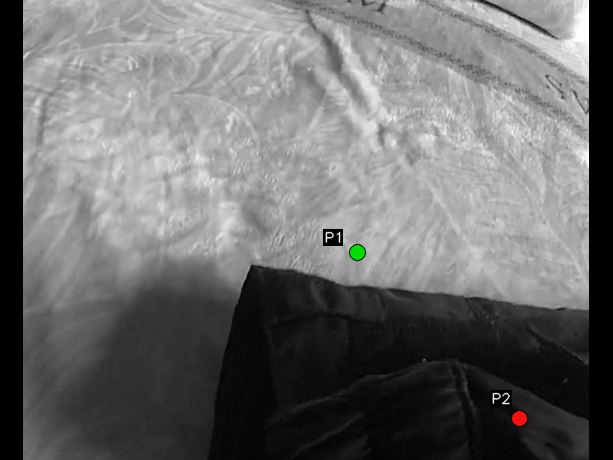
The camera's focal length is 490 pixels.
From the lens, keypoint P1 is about 268 millimeters away.
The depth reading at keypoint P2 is 98 millimeters.
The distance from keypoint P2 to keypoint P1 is 174 millimeters.
